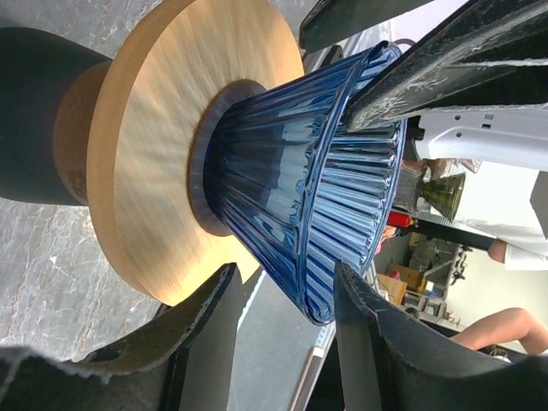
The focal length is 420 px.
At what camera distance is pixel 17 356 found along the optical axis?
0.112ft

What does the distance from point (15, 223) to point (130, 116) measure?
17.3 cm

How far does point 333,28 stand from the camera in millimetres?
156

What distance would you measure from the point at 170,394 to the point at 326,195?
121mm

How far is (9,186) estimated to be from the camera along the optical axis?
0.210 meters

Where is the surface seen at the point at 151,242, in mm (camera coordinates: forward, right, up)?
(133, -38, -12)

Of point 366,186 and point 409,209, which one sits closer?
point 366,186

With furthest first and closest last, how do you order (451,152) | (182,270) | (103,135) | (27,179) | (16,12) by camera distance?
(451,152) > (16,12) > (27,179) > (182,270) > (103,135)

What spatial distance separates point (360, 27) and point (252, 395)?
0.562 metres

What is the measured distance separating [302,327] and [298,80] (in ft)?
2.136

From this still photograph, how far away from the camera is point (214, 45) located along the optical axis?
0.445 feet

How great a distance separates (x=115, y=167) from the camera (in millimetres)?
114

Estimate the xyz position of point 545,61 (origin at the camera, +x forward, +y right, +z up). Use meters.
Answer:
(0.133, 0.089, 0.047)

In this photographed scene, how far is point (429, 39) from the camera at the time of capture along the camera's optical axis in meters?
0.123

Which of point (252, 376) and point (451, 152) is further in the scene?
point (252, 376)

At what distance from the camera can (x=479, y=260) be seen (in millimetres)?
5118

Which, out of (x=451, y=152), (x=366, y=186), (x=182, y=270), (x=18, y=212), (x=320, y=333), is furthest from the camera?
(x=320, y=333)

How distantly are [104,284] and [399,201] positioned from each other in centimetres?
67.9

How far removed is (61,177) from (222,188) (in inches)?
3.19

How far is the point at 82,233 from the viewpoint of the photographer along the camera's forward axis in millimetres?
286

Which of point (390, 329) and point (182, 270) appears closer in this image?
point (390, 329)

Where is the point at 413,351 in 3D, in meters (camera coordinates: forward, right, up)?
(0.070, 0.024, -0.025)

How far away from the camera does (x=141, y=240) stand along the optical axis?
12.9cm
